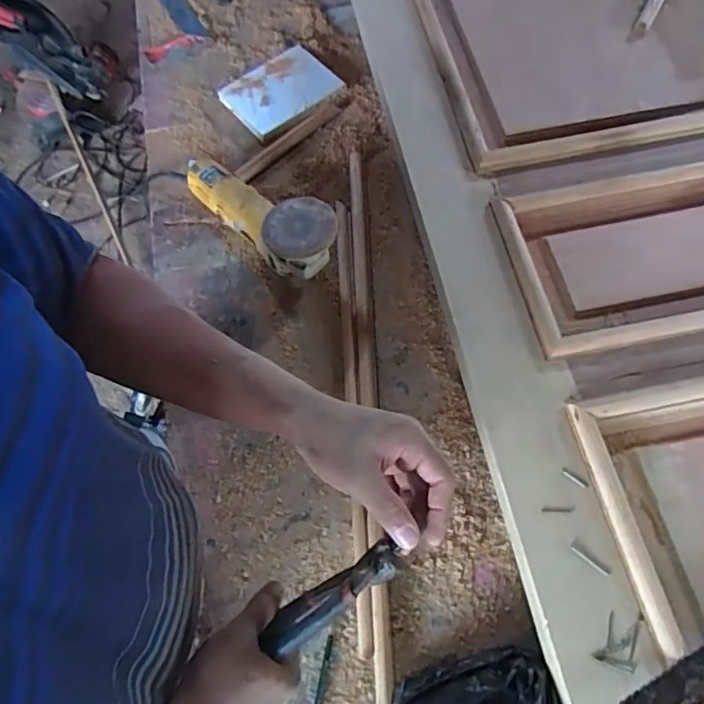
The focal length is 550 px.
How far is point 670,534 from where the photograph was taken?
53.4 centimetres

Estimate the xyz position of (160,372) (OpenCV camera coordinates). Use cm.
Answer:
(-15.7, 1.7, 44.7)

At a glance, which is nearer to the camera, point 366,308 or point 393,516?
point 393,516

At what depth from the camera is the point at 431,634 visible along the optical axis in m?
0.581

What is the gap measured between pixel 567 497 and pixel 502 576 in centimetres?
12.5

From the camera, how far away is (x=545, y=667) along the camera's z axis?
0.513 m

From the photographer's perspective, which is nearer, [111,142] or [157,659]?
[157,659]

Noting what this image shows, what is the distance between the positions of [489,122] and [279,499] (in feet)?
1.948

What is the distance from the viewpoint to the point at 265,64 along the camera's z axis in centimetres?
99.9

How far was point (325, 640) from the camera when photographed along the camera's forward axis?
22.92 inches

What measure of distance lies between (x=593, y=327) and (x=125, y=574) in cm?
54.3

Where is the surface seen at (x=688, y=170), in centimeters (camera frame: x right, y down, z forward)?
(43.4, -23.4, 72.3)

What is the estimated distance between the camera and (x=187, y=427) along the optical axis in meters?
0.702

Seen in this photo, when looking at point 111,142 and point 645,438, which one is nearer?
point 645,438

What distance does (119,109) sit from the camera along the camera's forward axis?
2.225 meters

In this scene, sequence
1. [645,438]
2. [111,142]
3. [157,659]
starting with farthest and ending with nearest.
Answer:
1. [111,142]
2. [645,438]
3. [157,659]

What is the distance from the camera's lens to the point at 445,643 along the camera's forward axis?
1.894 feet

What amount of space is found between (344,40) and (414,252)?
0.508 meters

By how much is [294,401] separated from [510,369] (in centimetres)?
28.2

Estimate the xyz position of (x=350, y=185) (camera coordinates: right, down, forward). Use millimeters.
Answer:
(-2, -254, 848)

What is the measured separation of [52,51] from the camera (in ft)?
6.727

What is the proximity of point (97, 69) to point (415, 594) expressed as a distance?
229.0cm

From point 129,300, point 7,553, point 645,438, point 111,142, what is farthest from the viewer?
point 111,142
